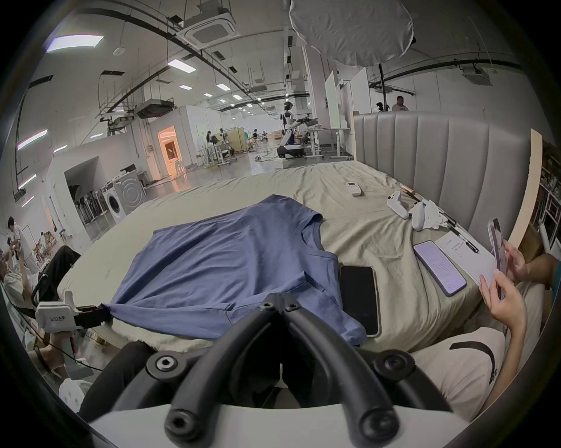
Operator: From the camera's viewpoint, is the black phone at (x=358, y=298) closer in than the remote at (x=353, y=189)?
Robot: Yep.
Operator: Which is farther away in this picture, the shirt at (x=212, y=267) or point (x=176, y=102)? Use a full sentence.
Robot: Out of the shirt at (x=212, y=267) and point (x=176, y=102), the one further from the camera is point (x=176, y=102).
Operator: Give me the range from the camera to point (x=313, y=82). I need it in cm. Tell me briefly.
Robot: The z-distance from the camera to point (x=313, y=82) is 415 cm.
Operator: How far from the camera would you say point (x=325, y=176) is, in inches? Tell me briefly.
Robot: Measured from the camera, point (x=325, y=176) is 34 in away.
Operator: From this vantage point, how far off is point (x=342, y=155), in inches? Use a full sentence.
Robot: In this image, the depth of point (x=342, y=155) is roughly 145 in.
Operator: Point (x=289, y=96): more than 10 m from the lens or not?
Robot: Nope.
